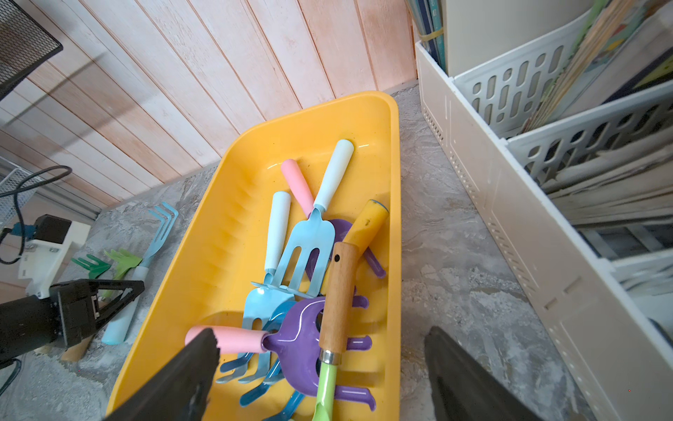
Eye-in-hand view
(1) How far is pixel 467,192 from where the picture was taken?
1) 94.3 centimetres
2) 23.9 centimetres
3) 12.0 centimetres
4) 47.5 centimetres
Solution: 2
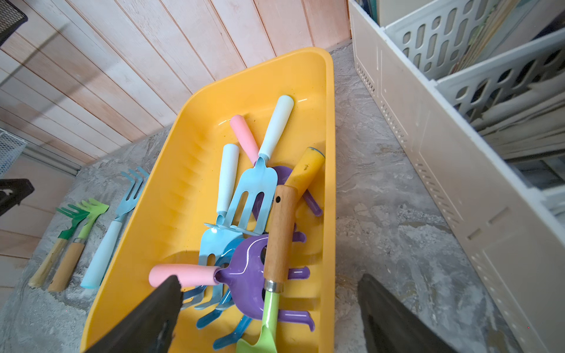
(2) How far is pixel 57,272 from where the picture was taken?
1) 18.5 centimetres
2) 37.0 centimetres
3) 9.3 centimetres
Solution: 2
